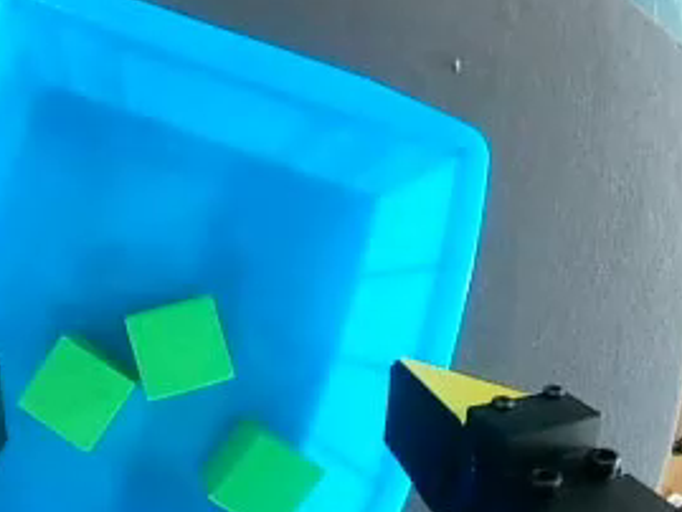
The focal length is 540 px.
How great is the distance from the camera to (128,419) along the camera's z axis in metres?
0.184

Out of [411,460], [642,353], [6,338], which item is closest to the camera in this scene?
[411,460]

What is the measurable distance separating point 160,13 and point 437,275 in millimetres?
112

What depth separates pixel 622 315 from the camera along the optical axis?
0.897 ft

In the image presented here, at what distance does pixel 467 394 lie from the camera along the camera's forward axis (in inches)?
3.81

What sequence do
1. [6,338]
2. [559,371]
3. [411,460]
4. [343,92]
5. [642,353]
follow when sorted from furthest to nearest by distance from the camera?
[642,353] > [559,371] > [6,338] > [343,92] > [411,460]

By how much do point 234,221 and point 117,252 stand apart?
0.046 metres

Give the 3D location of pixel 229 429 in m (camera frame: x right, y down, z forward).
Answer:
(-0.040, 0.067, 0.196)

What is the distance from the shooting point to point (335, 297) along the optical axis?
21.2 cm

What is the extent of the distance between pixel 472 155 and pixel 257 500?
0.425 feet

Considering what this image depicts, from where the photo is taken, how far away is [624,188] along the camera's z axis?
0.924 feet

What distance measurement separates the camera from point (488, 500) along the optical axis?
0.252 feet

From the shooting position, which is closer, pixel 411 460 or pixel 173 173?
pixel 411 460

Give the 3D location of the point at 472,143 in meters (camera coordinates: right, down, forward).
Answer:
(0.042, -0.034, 0.163)

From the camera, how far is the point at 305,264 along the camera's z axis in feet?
0.687

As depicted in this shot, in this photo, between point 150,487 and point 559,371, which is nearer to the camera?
point 150,487

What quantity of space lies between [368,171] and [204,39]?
0.270ft

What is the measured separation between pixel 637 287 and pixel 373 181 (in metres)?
0.186

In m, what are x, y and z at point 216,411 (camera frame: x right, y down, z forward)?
(-0.045, 0.060, 0.195)

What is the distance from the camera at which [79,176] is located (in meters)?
0.185

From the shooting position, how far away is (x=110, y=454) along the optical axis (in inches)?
7.13

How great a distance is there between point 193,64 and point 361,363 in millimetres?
116

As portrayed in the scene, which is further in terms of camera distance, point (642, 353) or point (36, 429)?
point (642, 353)
